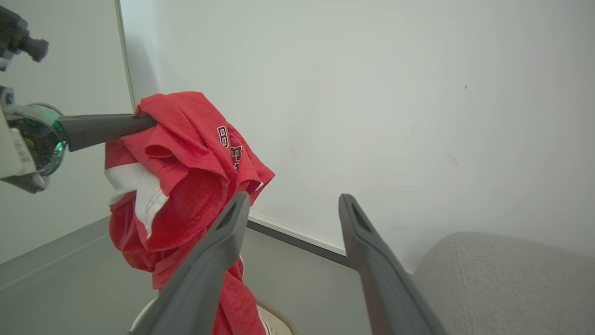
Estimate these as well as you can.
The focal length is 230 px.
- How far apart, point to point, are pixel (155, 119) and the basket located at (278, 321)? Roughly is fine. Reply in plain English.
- A straight line from pixel (155, 119) to the basket located at (278, 321) would be 44 cm long.
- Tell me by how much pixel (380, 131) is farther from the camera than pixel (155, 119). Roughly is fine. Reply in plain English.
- The depth of pixel (380, 131) exceeds that of pixel (155, 119) by 38 cm.
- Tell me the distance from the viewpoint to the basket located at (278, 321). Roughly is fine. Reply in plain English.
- The distance from the camera to the basket located at (278, 321) comes out to 46 cm.
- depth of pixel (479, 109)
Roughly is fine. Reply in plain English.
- Looking through the camera, pixel (479, 109) is about 47 cm away.
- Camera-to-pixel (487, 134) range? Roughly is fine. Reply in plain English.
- Pixel (487, 134) sits 48 cm from the camera.
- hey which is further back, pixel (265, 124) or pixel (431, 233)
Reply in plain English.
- Of pixel (265, 124) and pixel (431, 233), the more remote from the camera is pixel (265, 124).
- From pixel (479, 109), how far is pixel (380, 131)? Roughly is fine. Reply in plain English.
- The segment joining pixel (479, 109) and pixel (380, 131) has a length of 21 cm.
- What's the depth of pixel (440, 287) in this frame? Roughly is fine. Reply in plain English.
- In camera coordinates, pixel (440, 287) has a depth of 36 cm.
